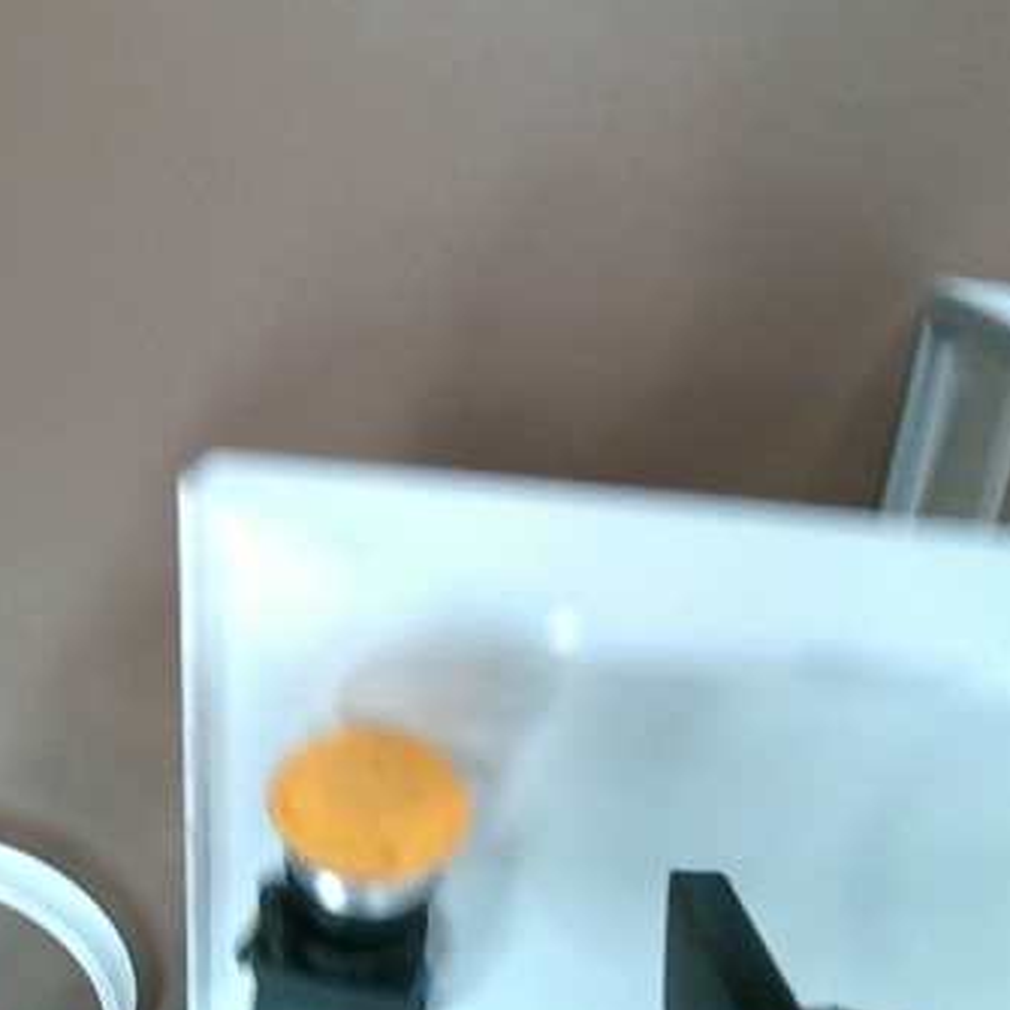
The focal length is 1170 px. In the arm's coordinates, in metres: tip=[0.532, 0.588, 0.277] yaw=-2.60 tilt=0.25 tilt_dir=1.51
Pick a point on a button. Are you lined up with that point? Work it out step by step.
Button: pixel (360, 845)
Spot straight below the gripper: (403, 666)
Error right in the picture ≈ -0.005 m
Error up in the picture ≈ -0.025 m
Picture right, in the arm's axes = (cos(yaw), sin(yaw)) = (cos(-2.60), sin(-2.60)) = (-0.857, -0.516)
Picture up, in the arm's axes = (-sin(yaw), cos(yaw)) = (0.516, -0.857)
Move = error right · picture right + error up · picture up = -0.005 · (-0.857, -0.516) + (-0.025) · (0.516, -0.857) = (-0.009, 0.024) m
New position = tip + move = (0.532, 0.588) + (-0.009, 0.024) = (0.523, 0.612) m
Distance to move = √((-0.009)² + 0.024²) = 0.026 m
Lined up (within 0.02 m)? 0.026 ≥ 0.02, so no
